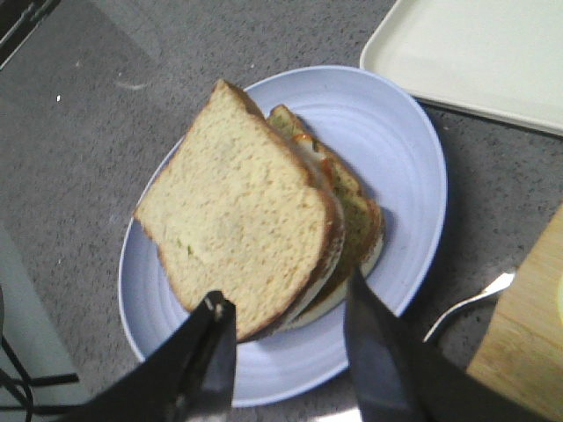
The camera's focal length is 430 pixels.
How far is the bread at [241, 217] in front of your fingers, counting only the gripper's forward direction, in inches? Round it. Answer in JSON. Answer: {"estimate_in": 5}
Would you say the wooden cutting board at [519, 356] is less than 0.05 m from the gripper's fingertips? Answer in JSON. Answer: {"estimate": false}
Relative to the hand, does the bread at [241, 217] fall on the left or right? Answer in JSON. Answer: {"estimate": "left"}
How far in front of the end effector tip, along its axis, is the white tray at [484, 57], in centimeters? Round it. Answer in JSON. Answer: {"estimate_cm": 18}
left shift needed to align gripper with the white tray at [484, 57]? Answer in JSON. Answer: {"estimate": false}
